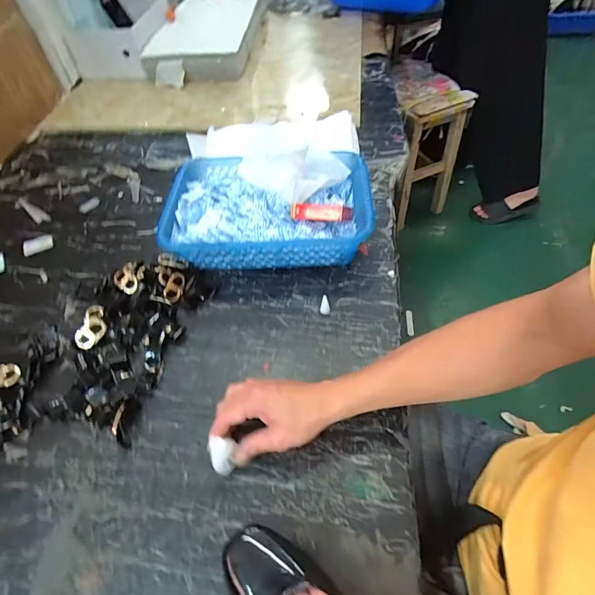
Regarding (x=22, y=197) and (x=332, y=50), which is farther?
(x=332, y=50)

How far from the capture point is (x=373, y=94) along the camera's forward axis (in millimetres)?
980

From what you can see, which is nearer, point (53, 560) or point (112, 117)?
point (53, 560)

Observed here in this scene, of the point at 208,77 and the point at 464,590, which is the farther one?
the point at 208,77

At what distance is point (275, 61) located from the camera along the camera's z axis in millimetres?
1155

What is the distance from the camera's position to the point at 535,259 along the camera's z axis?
5.454 feet

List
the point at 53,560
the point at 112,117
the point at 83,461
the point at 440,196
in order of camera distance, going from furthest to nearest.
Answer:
1. the point at 440,196
2. the point at 112,117
3. the point at 83,461
4. the point at 53,560

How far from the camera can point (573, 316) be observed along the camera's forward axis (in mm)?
340

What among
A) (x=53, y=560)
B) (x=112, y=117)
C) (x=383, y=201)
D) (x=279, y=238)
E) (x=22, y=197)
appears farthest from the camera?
(x=112, y=117)

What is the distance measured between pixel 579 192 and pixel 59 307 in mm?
2052

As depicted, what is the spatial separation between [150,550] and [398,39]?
215.2 centimetres

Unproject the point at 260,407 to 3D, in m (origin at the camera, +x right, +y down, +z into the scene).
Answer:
(-0.040, 0.119, 0.407)

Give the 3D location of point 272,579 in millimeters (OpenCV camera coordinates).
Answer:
(-23, 257, 344)

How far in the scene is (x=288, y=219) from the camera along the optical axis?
632mm

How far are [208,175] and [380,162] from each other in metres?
0.350

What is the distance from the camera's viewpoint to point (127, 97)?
103.6 centimetres

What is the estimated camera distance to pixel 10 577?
0.391 m

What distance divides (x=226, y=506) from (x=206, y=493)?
0.028 metres

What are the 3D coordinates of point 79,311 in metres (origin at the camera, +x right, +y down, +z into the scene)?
(-0.350, 0.022, 0.604)

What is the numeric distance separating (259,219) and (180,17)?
41.97 inches

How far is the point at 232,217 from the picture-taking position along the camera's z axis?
61.2 cm

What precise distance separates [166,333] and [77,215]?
1.311ft

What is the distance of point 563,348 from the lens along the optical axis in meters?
0.351
